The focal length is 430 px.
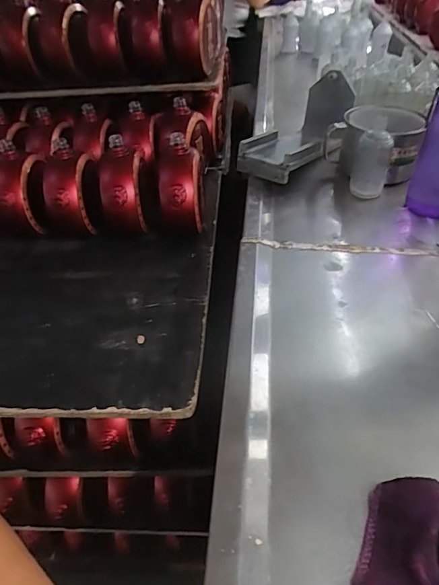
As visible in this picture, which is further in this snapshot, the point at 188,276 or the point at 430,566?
the point at 188,276

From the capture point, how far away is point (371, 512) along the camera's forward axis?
32.4 cm

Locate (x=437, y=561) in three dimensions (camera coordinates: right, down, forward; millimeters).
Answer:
(144, 177, 281)

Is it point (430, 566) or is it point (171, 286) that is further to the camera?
point (171, 286)

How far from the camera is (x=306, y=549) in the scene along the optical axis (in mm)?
309

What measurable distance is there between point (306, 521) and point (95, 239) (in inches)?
21.48

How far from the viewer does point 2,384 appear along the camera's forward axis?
0.495 metres

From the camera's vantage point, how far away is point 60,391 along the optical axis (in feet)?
1.586

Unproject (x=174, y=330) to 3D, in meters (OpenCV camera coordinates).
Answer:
(-0.058, 0.049, 0.551)

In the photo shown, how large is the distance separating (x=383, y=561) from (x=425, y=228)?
49.4cm

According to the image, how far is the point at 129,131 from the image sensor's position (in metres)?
0.777

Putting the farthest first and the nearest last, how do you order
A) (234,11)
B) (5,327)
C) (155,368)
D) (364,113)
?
1. (234,11)
2. (364,113)
3. (5,327)
4. (155,368)

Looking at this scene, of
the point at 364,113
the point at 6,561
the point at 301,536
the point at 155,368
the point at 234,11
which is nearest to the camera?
the point at 6,561

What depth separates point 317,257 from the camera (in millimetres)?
614

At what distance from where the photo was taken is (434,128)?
59.0 cm

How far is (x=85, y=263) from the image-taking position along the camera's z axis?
0.669 meters

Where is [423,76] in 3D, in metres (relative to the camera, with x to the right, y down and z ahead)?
(0.443, -0.469, 0.925)

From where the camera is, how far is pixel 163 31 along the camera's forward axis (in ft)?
2.671

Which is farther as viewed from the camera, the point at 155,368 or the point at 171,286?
the point at 171,286

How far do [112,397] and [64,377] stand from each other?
0.239 feet

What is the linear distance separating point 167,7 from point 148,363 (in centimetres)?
73.6

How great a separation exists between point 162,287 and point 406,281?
13.96 inches

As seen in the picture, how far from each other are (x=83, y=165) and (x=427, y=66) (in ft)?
2.644
